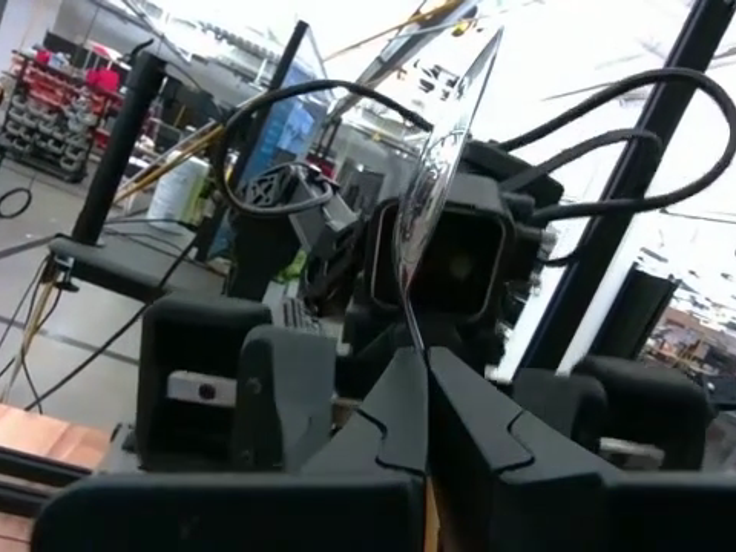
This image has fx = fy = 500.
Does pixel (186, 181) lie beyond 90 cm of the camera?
Yes.
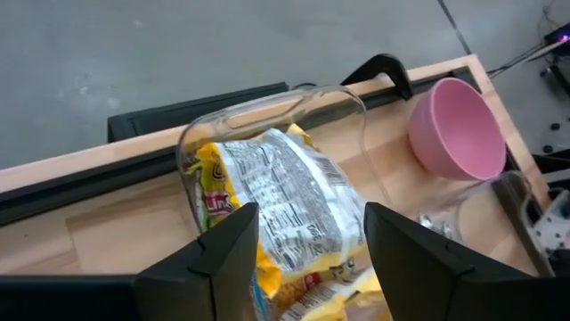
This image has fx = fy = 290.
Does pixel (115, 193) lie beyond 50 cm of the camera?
No.
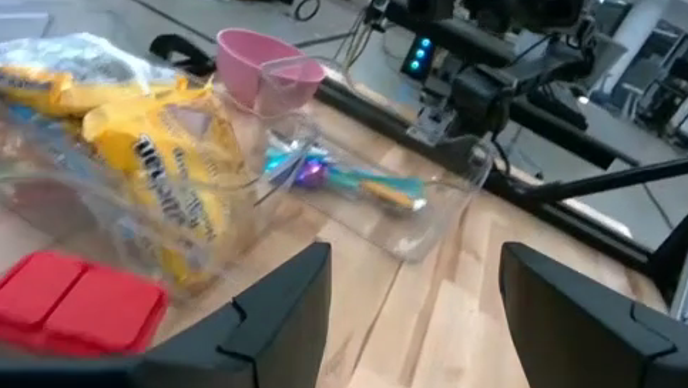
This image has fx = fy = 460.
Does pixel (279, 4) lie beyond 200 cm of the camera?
Yes.
